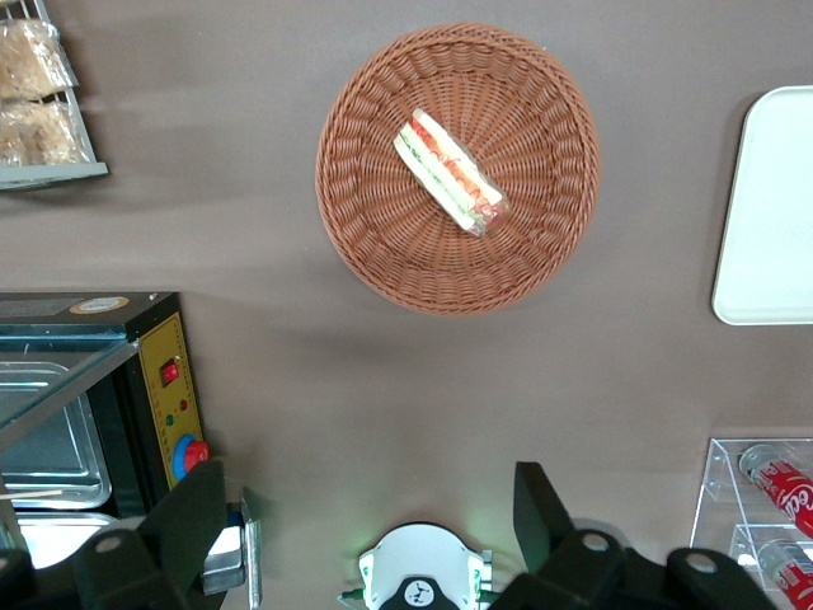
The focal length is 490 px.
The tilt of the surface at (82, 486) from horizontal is 16 degrees.
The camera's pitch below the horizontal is 71 degrees.
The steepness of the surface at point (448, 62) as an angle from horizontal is 61 degrees.
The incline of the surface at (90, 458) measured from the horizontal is 8 degrees.
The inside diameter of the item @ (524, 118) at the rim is 275 mm.
